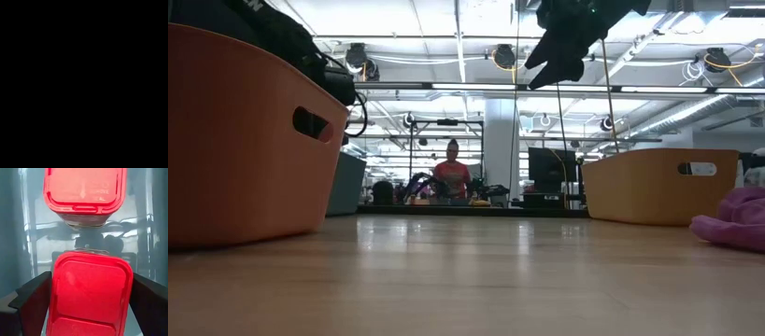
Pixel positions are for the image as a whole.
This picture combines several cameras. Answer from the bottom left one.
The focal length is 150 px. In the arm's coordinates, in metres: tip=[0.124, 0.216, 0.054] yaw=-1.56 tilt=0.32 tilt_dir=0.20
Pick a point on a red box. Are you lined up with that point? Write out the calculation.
Red box: pixel (90, 294)
Going straight down, the gripper lands at: (86, 279)
Gap right in the picture ≈ 0.002 m
Gap up in the picture ≈ -0.005 m
Picture right, in the arm's axes = (cos(yaw), sin(yaw)) = (cos(-1.56), sin(-1.56)) = (0.011, -1.000)
Picture up, in the arm's axes = (-sin(yaw), cos(yaw)) = (1.000, 0.011)
Move = gap right × picture right + gap up × picture up = 0.002 × (0.011, -1.000) + (-0.005) × (1.000, 0.011) = (-0.005, -0.002) m
New position = tip + move = (0.124, 0.216) + (-0.005, -0.002) = (0.119, 0.214) m
Length of the move = √((-0.005)² + (-0.002)²) = 0.005 m
Lined up (within 0.02 m)? 0.005 < 0.02, so yes
